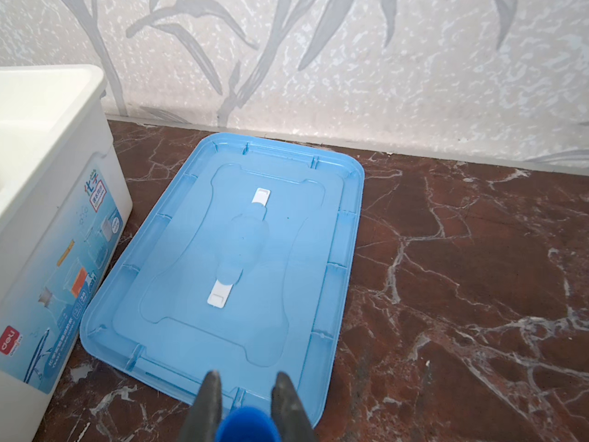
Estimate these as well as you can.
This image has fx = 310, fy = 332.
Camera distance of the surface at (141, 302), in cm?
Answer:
31.3
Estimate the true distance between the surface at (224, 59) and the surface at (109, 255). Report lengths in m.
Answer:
0.317
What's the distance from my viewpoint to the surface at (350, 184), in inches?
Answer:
17.1
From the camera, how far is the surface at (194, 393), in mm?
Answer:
269
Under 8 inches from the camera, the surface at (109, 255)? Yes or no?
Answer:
no
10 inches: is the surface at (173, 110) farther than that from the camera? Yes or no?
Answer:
yes
